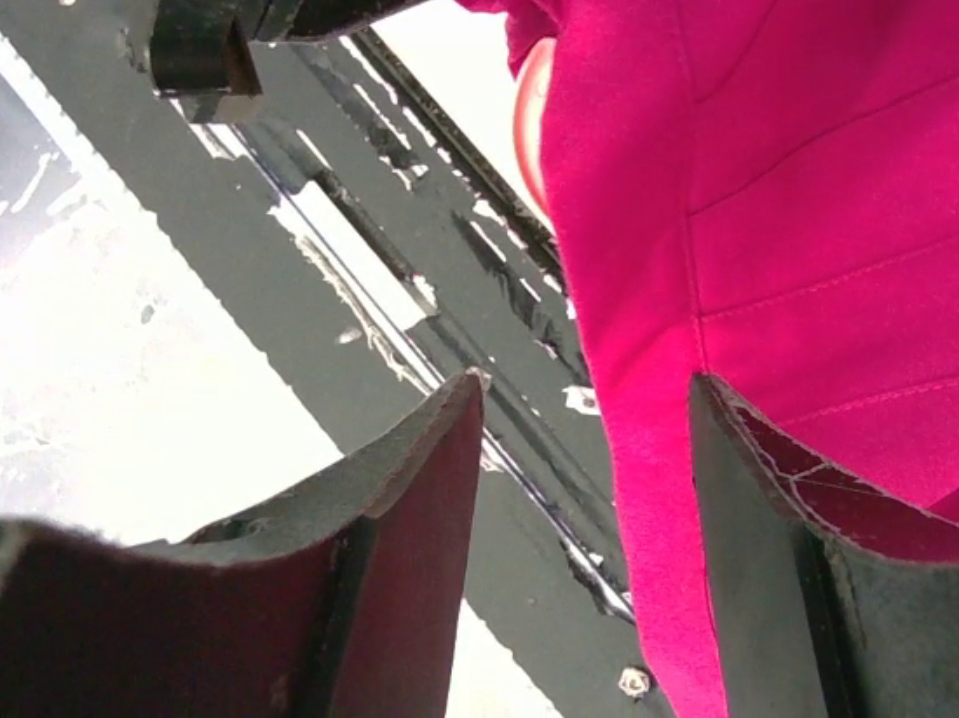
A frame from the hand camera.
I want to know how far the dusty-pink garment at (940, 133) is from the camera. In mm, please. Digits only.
205

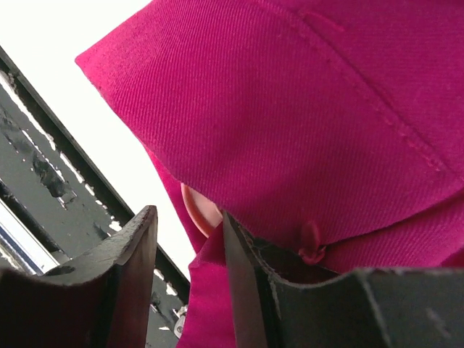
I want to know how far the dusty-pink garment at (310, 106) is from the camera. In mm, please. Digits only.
112

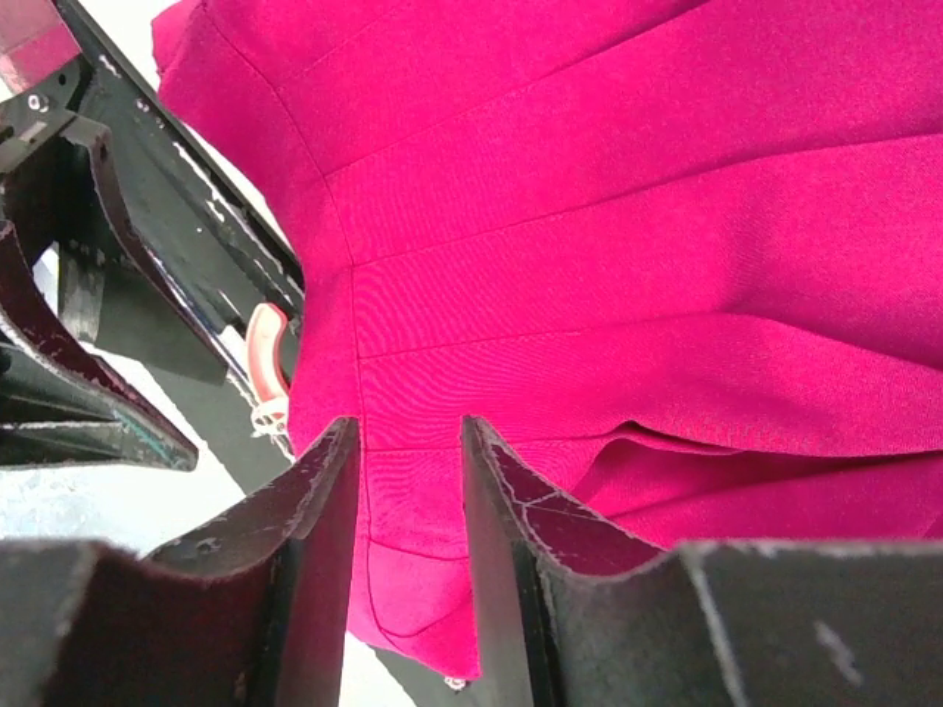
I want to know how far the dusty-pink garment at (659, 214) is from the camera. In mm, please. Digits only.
223

